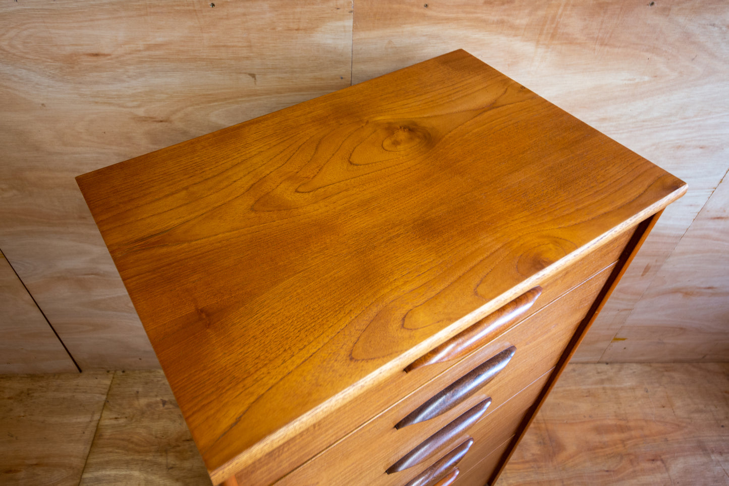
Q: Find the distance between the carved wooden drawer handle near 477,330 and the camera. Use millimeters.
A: About 710 millimeters
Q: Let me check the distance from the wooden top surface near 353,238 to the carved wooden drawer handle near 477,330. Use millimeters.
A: About 176 millimeters
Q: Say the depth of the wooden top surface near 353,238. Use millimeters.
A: About 720 millimeters
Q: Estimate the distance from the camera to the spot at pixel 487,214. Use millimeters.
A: About 748 millimeters
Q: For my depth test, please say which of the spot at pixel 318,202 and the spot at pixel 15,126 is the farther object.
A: The spot at pixel 15,126
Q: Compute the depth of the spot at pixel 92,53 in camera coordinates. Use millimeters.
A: About 973 millimeters
